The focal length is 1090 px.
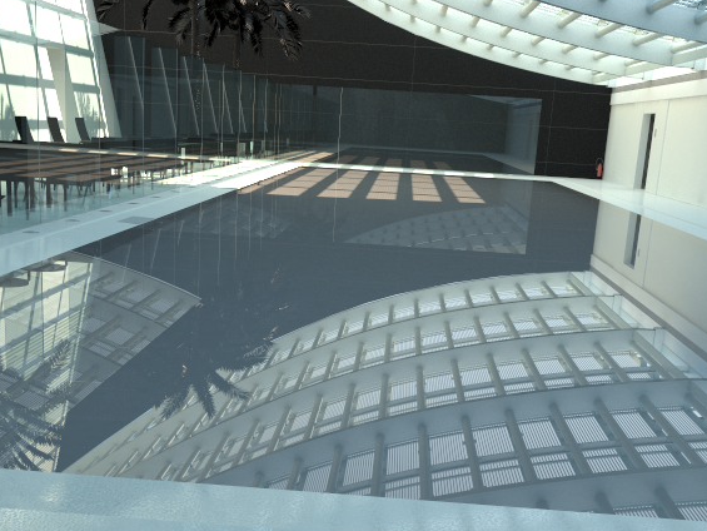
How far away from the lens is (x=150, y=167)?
2038 cm

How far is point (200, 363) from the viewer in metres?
6.90

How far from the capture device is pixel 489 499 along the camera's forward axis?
4.60 m

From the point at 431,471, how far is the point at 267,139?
3293cm

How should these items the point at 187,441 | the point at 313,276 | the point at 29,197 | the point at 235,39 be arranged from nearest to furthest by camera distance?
1. the point at 187,441
2. the point at 313,276
3. the point at 29,197
4. the point at 235,39

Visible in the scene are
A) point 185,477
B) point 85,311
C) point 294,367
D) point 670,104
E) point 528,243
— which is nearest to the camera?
point 185,477

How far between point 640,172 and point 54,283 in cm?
2855

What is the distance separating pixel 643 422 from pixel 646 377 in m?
1.27

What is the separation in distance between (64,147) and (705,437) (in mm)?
11257

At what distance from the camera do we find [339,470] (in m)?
4.87

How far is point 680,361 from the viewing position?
26.1 feet

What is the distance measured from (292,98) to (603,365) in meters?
33.7

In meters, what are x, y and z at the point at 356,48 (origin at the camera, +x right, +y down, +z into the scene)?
(0.07, -7.68, 41.48)

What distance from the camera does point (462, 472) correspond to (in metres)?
4.95

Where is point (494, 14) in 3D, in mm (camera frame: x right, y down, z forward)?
(3497, -6097, 28714)

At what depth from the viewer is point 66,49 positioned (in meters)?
15.2

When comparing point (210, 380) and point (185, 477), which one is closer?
point (185, 477)

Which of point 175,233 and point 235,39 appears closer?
point 175,233

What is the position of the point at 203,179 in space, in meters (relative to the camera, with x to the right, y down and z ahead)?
(-3.46, -1.92, 25.79)

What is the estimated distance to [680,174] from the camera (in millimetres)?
30048

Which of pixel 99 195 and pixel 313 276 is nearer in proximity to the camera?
pixel 313 276

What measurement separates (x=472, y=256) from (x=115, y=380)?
324 inches

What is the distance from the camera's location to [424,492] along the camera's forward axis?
4.63 metres
